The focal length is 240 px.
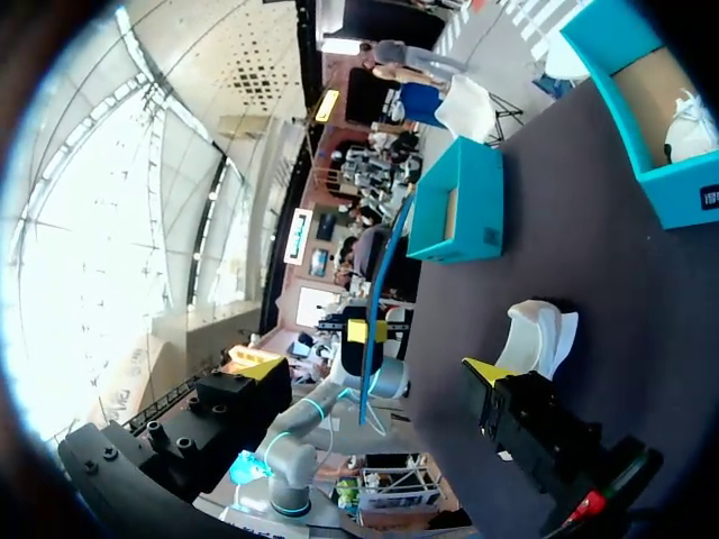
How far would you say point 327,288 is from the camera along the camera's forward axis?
7024 millimetres

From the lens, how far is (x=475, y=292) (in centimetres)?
61.1

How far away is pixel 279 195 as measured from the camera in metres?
6.87

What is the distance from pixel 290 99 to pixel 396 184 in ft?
14.24

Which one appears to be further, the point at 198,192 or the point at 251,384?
the point at 198,192

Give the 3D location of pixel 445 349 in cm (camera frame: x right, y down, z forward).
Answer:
(22.8, 23.8, 71.9)

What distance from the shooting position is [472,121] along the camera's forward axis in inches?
53.31

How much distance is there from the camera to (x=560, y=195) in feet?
1.09

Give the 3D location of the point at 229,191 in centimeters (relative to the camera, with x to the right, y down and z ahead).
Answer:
(-403.0, -235.7, 536.4)

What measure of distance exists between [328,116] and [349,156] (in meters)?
2.34

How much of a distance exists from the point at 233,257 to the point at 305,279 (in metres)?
2.34

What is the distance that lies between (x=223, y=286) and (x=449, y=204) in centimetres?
683.3

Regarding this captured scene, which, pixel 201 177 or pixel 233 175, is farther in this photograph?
pixel 233 175

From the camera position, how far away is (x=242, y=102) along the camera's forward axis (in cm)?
428.1

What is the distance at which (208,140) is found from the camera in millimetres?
4099

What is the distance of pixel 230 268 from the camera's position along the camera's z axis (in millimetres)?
6025

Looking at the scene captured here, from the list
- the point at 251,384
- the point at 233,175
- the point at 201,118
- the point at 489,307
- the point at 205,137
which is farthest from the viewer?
the point at 233,175

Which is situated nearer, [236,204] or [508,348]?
[508,348]

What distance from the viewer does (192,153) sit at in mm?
3746

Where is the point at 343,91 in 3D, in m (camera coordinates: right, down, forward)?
(-0.915, -5.300, 5.217)

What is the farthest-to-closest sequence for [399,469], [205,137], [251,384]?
[205,137] > [399,469] > [251,384]

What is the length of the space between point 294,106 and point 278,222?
12.529 ft

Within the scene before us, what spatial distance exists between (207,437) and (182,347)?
6.33 meters
